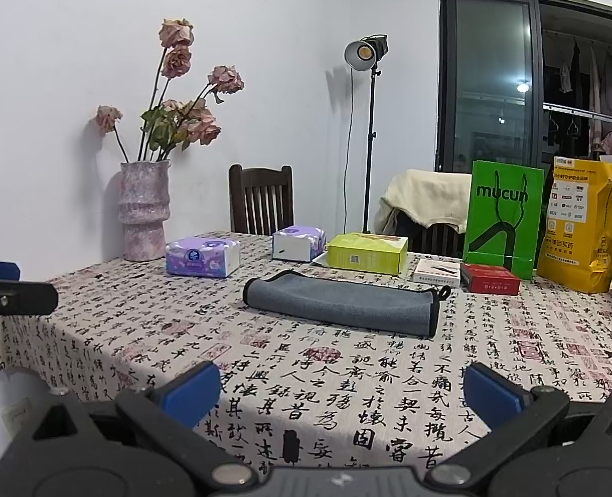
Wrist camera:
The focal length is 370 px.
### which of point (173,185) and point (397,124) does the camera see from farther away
point (397,124)

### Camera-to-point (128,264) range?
roughly 0.81 m

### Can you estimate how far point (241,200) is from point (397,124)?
roughly 1.28 m

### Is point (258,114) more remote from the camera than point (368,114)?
nope

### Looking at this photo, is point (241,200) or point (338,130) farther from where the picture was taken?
point (338,130)

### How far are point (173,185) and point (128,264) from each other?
roughly 0.34 m

